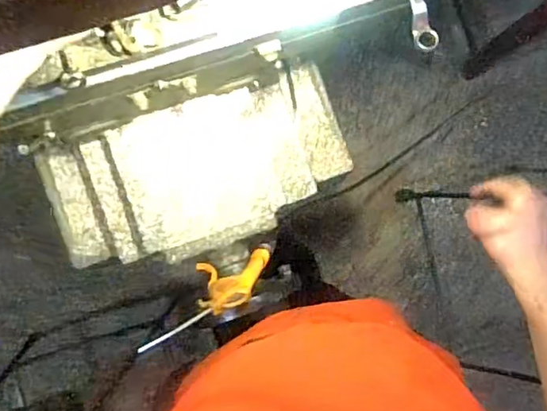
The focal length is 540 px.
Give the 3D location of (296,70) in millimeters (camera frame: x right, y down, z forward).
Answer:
(34, -201, 794)

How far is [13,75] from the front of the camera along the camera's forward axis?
0.42 m

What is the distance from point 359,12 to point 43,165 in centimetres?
47.7

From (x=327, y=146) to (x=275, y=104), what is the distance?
0.330 feet

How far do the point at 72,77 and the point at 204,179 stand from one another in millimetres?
242

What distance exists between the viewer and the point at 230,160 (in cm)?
73.6

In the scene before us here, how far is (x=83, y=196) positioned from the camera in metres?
0.78

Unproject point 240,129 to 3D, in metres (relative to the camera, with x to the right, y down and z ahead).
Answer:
(-0.045, -0.103, 0.737)

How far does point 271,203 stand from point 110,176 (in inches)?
8.64

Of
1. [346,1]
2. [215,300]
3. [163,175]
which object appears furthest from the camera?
[163,175]

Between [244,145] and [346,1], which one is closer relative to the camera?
[346,1]

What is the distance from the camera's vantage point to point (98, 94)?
1.955 ft

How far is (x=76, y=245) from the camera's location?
772mm

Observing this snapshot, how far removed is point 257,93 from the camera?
75.2cm

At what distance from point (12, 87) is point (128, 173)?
0.30m

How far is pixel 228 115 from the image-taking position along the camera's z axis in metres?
0.73

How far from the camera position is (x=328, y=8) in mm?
574

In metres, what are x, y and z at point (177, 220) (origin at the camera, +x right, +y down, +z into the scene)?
(-0.125, 0.019, 0.724)

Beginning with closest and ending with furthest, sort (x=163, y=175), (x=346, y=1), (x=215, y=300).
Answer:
1. (x=346, y=1)
2. (x=215, y=300)
3. (x=163, y=175)

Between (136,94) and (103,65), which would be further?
(136,94)

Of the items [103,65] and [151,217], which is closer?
[103,65]

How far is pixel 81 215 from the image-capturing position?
776 millimetres

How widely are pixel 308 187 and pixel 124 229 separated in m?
0.26
